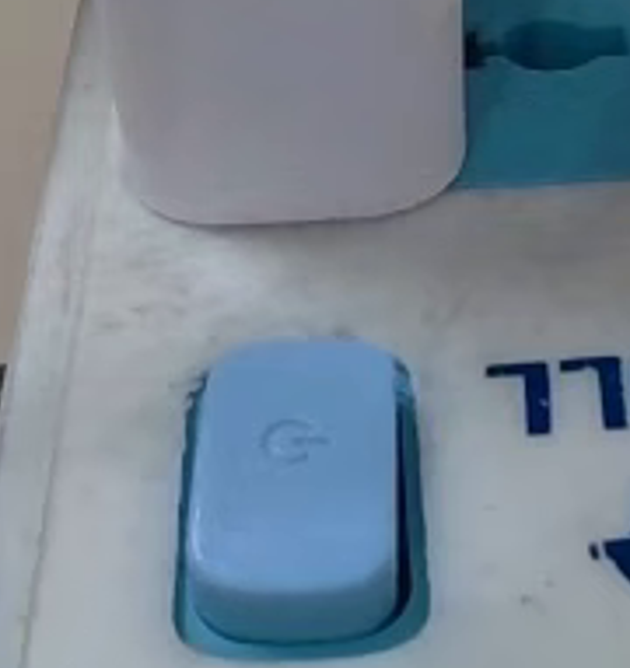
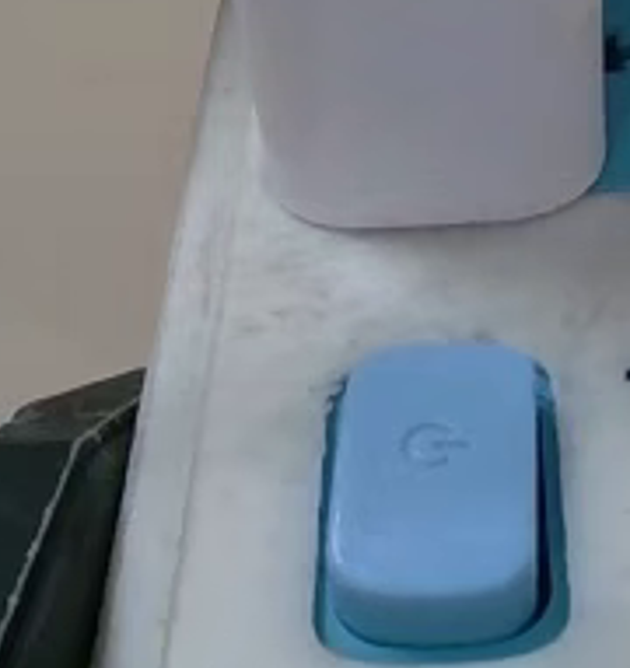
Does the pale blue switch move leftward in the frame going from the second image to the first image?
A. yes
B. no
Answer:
A
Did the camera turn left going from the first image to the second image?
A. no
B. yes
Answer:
B
